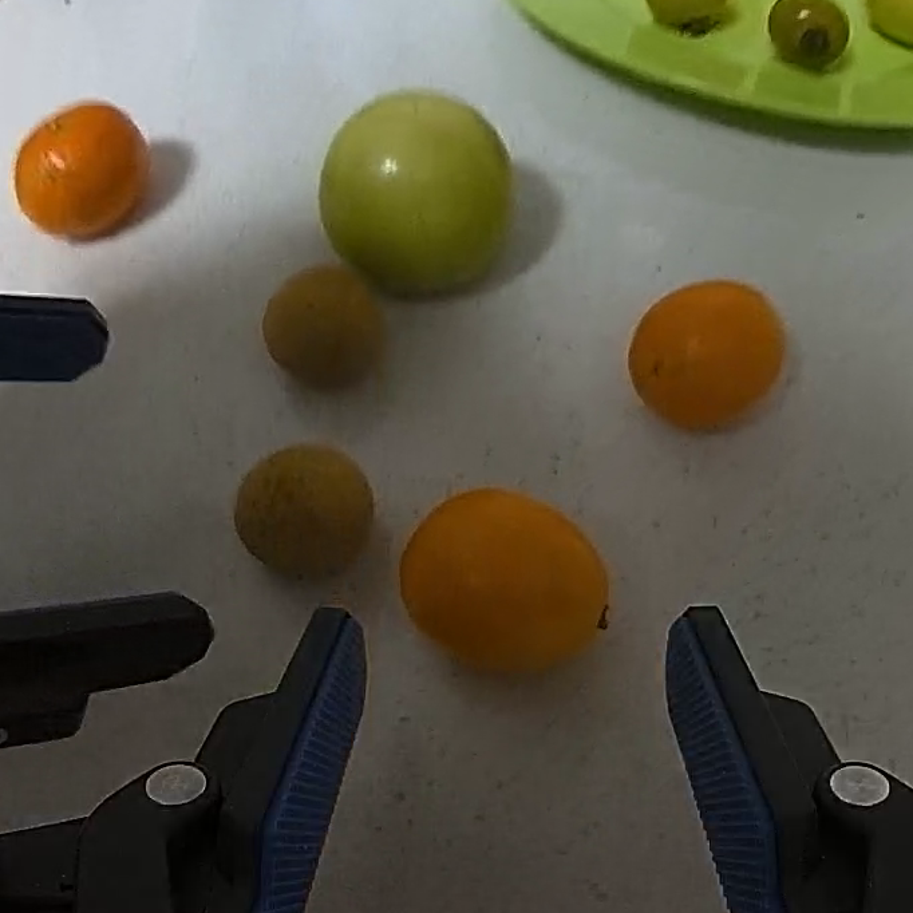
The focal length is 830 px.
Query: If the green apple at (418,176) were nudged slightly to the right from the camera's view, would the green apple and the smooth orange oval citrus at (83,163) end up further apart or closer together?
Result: further apart
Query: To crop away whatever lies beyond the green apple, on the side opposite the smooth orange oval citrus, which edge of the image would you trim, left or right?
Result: right
